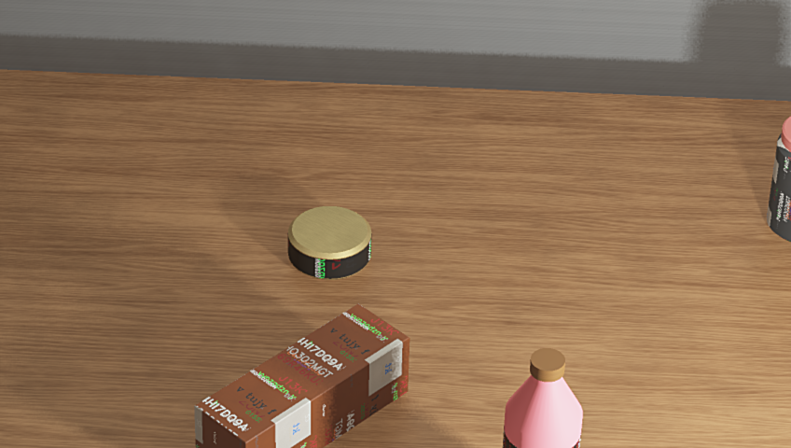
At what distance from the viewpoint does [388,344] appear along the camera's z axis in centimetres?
242.6

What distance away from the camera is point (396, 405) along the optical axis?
246.4cm

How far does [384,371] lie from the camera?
243.2 cm

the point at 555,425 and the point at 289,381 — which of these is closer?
the point at 555,425

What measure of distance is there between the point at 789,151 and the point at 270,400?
0.619m

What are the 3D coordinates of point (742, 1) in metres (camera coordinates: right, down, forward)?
(0.395, -0.254, 2.936)

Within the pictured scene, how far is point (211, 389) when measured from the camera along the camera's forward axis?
8.121 feet

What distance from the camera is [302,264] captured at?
102.46 inches

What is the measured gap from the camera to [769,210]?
2.679m

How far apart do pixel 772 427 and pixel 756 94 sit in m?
0.664

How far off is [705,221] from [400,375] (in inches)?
16.82

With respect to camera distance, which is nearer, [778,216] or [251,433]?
[251,433]

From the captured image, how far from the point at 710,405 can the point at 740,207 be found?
31.6 centimetres

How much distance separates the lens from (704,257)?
2.651m

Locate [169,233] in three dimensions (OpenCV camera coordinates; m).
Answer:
(-0.234, 0.010, 2.661)

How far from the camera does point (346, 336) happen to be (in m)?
2.434

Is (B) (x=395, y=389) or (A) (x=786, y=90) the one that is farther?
(A) (x=786, y=90)
